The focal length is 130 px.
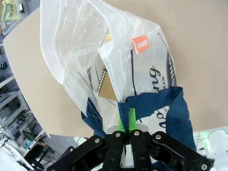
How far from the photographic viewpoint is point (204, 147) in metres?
0.59

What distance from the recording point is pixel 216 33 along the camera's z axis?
0.874ft

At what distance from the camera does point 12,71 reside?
518 mm

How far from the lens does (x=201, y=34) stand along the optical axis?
285 mm

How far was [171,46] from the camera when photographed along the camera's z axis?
32.5cm

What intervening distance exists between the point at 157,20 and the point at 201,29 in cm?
13.1

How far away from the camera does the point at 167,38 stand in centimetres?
31.7

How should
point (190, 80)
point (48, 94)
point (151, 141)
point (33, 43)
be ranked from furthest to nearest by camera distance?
point (48, 94), point (33, 43), point (190, 80), point (151, 141)

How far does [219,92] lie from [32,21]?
730mm

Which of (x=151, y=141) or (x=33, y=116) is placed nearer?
(x=151, y=141)

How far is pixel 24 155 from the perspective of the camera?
174.6cm

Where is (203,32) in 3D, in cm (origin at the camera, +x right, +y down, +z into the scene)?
(25.2, -15.7, 28.0)

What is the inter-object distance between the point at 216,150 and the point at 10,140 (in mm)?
2676

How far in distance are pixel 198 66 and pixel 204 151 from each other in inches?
25.44

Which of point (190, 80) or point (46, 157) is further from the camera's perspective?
point (46, 157)

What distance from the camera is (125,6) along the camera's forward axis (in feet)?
1.00

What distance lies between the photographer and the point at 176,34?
30.6cm

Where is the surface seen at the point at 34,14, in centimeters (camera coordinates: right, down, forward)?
(-30.3, -27.7, 36.5)

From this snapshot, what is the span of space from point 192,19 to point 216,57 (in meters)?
0.14

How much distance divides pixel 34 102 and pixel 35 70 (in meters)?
0.19

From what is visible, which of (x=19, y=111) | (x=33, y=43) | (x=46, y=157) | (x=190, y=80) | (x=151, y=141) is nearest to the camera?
(x=151, y=141)

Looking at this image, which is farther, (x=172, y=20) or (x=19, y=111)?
(x=19, y=111)

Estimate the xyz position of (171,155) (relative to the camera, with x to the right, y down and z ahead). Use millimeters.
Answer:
(45, 53, 86)
